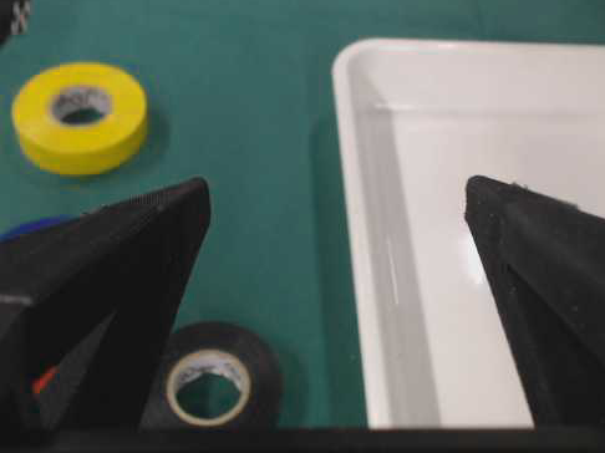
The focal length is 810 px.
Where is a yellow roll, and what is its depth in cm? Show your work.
Location: (80, 113)
Edges: (14, 122), (146, 115)
Size in the image = √((146 - 14)² + (122 - 115)²) = 132 px
Actual size ≈ 7.0 cm
Depth = focal length × actual size / size in the image = 810 × 7.0 / 132 = 43.0 cm
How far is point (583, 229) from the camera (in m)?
0.114
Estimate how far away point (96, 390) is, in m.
0.118
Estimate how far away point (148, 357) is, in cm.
12.5
